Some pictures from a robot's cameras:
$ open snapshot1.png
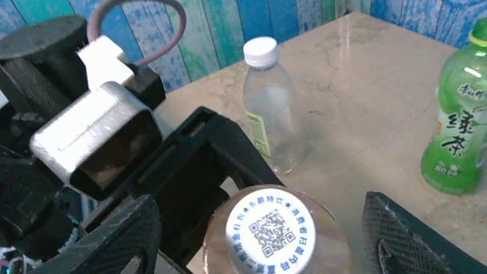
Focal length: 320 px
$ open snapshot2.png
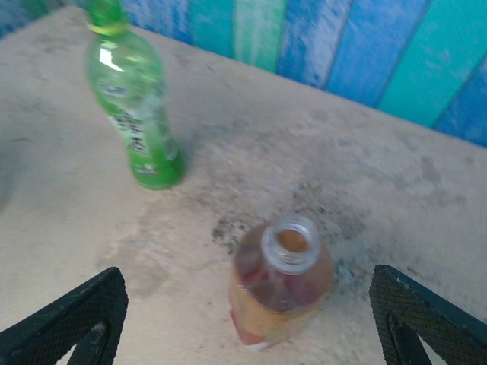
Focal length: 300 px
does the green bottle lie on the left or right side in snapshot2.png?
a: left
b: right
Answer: a
